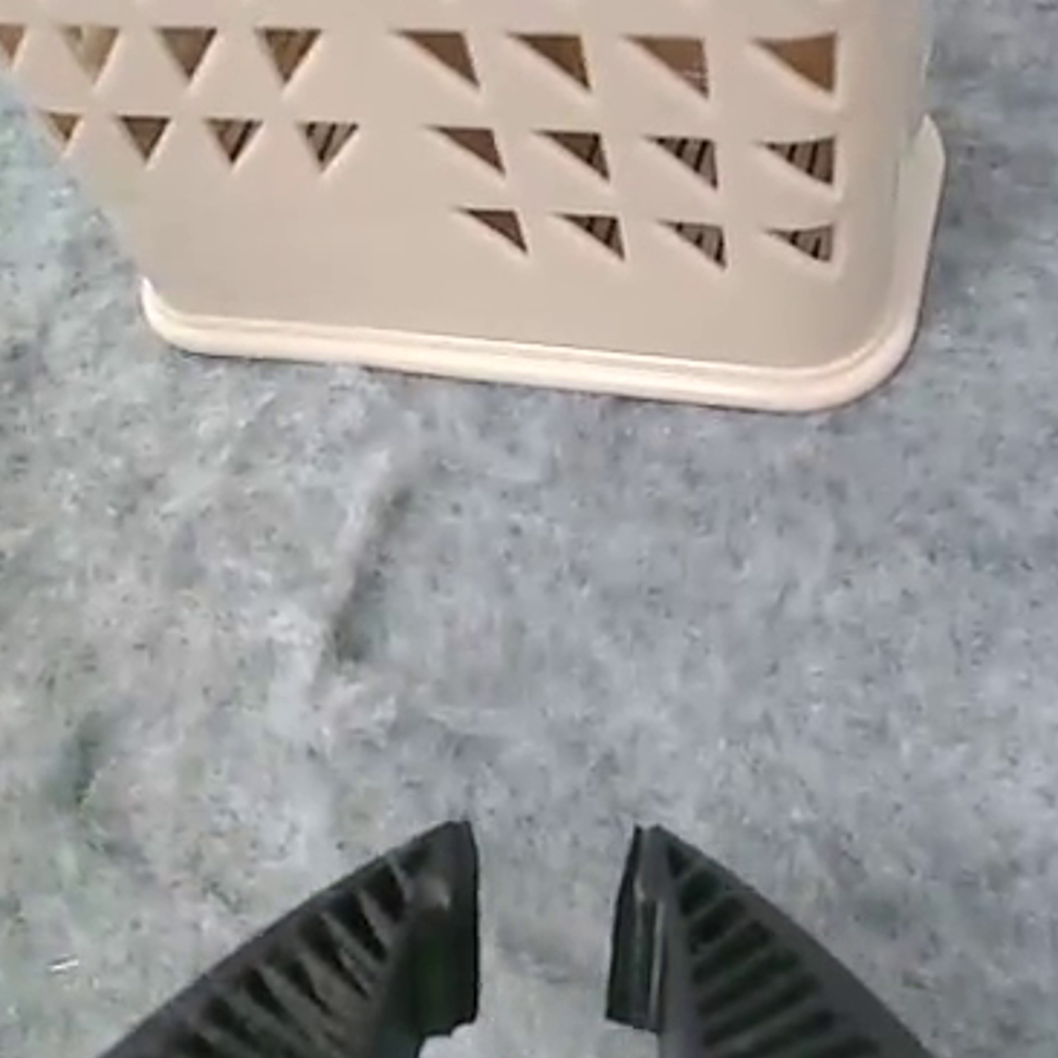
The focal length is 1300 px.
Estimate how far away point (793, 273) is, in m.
0.191
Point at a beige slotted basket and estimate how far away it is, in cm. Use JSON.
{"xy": [628, 180], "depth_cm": 18.3}
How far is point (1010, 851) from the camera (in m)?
0.175
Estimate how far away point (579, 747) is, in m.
0.191
